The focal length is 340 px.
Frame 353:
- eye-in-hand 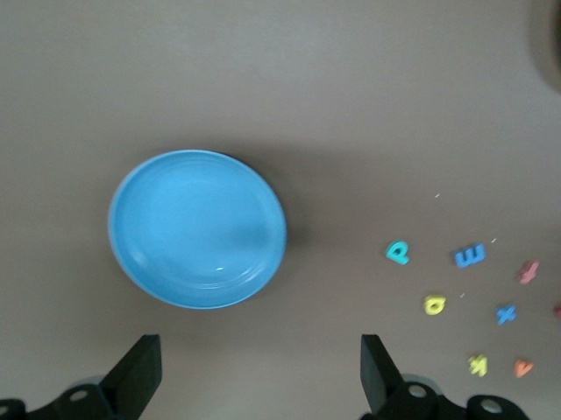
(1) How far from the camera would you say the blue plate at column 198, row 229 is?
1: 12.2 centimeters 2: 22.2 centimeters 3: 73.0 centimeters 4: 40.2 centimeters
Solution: 4
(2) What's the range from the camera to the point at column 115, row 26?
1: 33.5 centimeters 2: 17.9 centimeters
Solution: 1
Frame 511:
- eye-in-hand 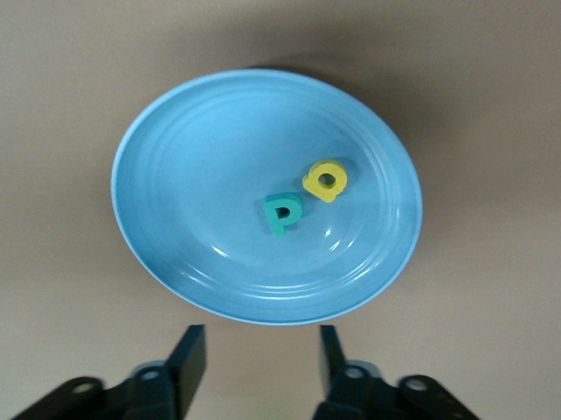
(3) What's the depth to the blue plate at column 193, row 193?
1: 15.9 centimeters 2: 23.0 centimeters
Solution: 2
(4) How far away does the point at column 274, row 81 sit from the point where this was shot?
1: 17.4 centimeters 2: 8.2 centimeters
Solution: 1
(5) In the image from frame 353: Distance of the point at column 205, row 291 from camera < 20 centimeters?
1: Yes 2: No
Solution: 2
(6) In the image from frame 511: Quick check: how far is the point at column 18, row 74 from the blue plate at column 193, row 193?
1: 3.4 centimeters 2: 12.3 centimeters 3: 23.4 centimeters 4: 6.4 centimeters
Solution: 2
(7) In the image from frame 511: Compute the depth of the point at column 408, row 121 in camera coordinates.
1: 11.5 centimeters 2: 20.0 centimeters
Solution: 2
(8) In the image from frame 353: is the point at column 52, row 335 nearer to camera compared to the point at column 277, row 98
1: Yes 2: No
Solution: 2
